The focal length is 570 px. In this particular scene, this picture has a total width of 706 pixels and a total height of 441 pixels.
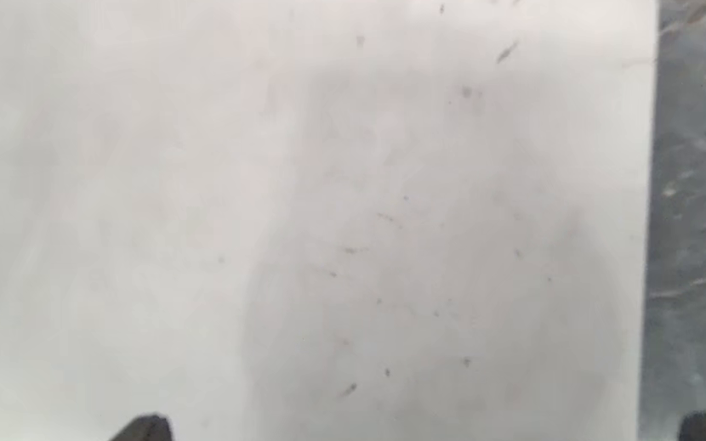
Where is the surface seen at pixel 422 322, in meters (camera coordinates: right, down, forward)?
(0.015, 0.019, 0.123)

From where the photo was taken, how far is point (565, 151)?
11.4cm

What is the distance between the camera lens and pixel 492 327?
0.121 metres

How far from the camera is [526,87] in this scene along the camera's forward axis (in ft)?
0.372

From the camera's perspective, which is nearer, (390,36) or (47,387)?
(390,36)

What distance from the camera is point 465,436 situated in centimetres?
12.4

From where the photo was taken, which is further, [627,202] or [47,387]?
[47,387]

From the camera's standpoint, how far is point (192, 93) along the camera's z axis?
0.126 m

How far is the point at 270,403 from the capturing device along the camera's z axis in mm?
131

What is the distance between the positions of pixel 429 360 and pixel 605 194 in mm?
49

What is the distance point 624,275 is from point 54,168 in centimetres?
12.5

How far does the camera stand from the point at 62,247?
13.5 cm

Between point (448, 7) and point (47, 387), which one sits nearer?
point (448, 7)

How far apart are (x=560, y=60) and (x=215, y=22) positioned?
0.075 meters

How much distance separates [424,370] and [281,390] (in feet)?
0.101

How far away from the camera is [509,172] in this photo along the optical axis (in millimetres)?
116

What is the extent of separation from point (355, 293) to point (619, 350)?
0.055 metres

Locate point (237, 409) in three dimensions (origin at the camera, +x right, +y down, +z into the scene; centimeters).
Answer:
(-2.4, 3.7, 13.2)

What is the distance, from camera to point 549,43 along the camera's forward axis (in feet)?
0.366

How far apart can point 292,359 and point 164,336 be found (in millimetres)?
28

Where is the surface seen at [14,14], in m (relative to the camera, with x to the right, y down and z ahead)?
(-0.076, -0.044, 0.132)
